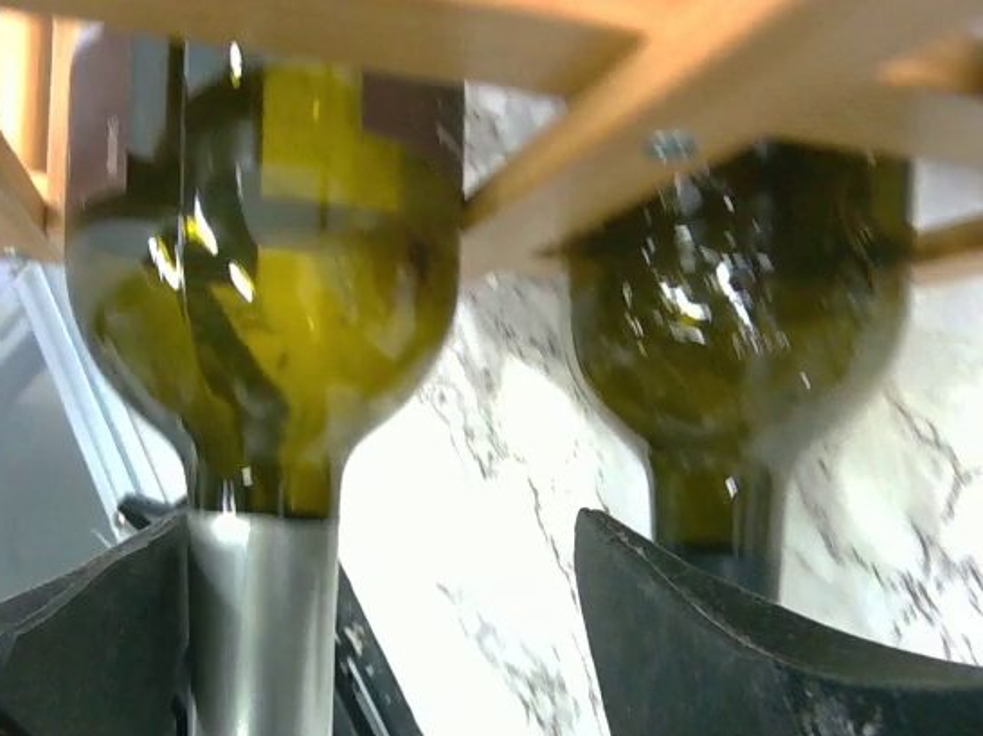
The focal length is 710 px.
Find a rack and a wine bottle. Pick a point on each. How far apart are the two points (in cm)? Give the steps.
Rack: at (881, 76), depth ≈ 8.1 cm
Wine bottle: at (740, 301), depth ≈ 13.7 cm
Gap in the image plane ≈ 1.8 cm
Depth gap = 13.7 - 8.1 = 5.6 cm
Total distance = sqrt(gap in the image plane^2 + depth gap^2) = sqrt(1.8^2 + 5.6^2) = 5.9 cm
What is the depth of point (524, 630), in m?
0.269
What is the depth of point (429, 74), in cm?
9.4
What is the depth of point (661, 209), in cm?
14.1
